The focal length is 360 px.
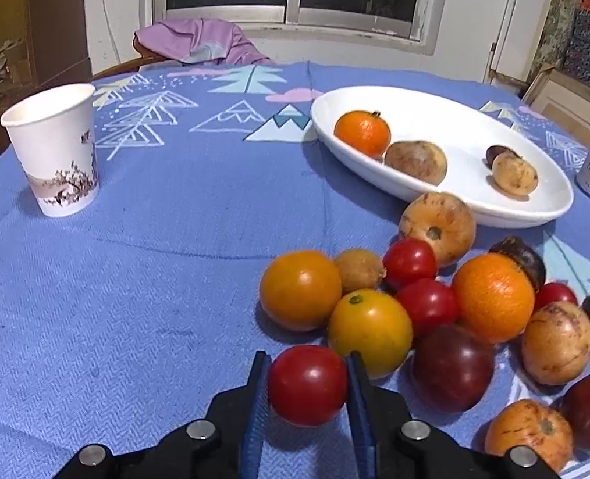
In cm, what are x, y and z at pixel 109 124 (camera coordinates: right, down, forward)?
(-21.3, -13.6, 35.9)

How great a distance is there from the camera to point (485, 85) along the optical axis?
621 millimetres

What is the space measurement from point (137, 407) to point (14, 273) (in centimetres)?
13.3

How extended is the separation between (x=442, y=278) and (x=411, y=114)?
0.26 m

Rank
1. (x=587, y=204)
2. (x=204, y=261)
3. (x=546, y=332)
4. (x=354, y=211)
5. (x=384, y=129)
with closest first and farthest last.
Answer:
1. (x=546, y=332)
2. (x=204, y=261)
3. (x=354, y=211)
4. (x=384, y=129)
5. (x=587, y=204)

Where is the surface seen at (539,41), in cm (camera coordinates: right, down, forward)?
(109.8, -95.1, 117.4)

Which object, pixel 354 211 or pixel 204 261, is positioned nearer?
pixel 204 261

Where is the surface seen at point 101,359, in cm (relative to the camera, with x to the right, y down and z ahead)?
(-9.2, 5.5, 14.5)

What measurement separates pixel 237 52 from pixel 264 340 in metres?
1.02

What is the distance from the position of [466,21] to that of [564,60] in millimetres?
545

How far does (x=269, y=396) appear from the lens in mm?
112

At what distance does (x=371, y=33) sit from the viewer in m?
1.29

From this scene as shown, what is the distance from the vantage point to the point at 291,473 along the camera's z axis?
0.12 m

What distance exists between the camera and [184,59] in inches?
38.25

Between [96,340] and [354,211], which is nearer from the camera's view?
[96,340]

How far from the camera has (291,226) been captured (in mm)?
232

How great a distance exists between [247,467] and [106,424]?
90mm

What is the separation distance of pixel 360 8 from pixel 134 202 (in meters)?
1.45

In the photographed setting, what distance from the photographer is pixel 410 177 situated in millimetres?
218

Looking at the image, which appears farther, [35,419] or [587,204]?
[587,204]

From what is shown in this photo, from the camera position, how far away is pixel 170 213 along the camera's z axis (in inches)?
9.29

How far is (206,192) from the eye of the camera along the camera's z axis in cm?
25.7

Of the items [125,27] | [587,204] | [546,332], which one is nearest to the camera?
[546,332]
